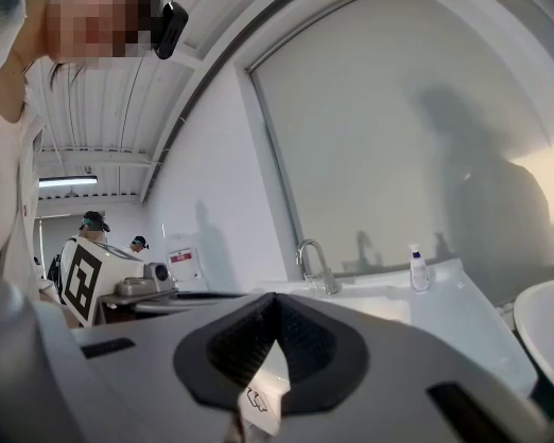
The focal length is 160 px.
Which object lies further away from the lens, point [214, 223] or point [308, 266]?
Point [214, 223]
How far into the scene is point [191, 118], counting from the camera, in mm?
1391 mm
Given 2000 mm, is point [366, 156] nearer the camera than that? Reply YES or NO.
YES
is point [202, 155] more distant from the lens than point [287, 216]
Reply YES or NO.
YES
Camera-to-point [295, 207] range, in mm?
906 mm
